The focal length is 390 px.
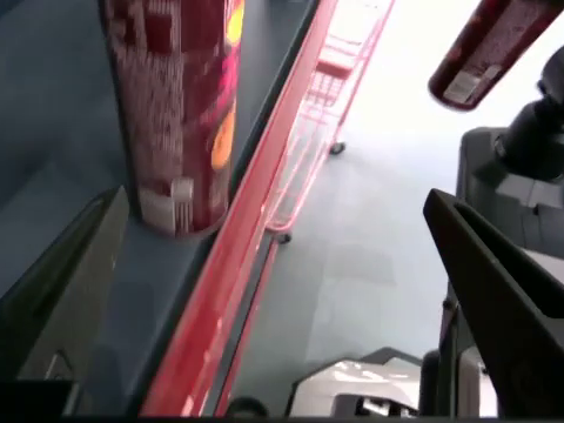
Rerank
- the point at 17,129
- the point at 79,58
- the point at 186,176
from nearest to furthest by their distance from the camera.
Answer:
1. the point at 186,176
2. the point at 17,129
3. the point at 79,58

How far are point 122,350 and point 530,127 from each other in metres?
0.518

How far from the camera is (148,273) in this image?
0.797 ft

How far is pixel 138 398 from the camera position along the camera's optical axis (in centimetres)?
20.1

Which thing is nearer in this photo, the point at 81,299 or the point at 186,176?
the point at 81,299

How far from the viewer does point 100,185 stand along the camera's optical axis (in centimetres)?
27.5

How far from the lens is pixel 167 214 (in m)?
0.244

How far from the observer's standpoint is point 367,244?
4.853ft

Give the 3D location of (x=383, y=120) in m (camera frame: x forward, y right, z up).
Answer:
(1.937, 0.494, 0.444)

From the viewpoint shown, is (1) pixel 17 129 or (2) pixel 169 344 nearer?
(2) pixel 169 344

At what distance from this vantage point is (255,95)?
1.178 feet

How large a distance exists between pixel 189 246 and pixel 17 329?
19.1cm

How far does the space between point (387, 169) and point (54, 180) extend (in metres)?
1.597

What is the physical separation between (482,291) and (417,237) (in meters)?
1.533

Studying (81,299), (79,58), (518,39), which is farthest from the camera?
(518,39)

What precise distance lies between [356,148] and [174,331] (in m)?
1.641

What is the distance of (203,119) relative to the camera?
0.190m

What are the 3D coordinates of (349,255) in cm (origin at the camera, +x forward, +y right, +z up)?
(143.8, 24.6, -16.2)

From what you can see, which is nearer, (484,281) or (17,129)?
(484,281)

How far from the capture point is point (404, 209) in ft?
5.323

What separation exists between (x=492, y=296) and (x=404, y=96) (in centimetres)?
215.0

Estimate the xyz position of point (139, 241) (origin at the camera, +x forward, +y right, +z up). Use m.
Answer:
(0.255, -0.097, -0.020)

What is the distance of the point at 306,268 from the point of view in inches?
53.85
